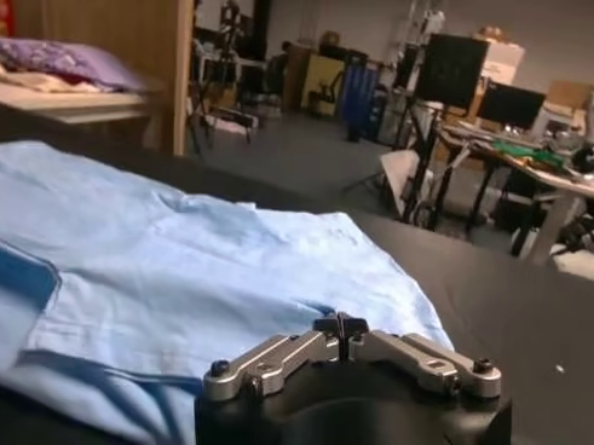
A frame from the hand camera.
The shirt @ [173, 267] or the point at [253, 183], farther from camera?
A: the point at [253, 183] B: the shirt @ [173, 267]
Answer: A
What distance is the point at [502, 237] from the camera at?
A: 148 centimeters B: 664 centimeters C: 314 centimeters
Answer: C
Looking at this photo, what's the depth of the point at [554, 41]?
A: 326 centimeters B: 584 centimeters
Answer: B
